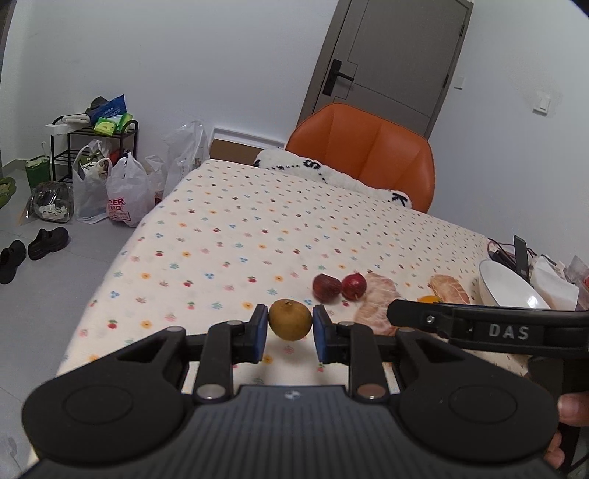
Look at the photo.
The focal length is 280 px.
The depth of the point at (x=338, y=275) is 0.281 metres.
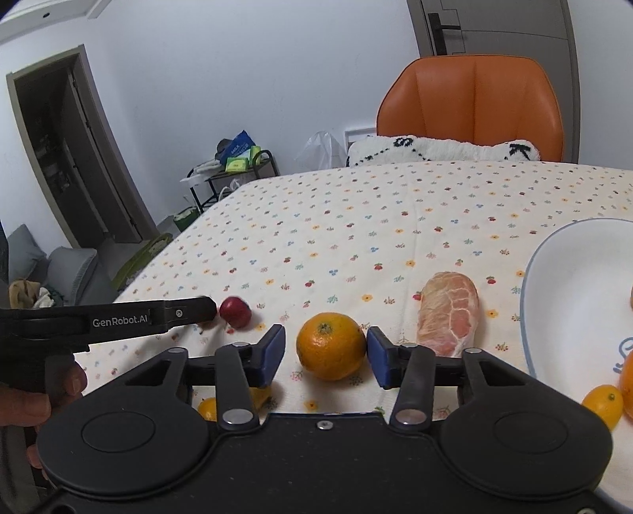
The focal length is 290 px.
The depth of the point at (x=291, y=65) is 1.388 metres.
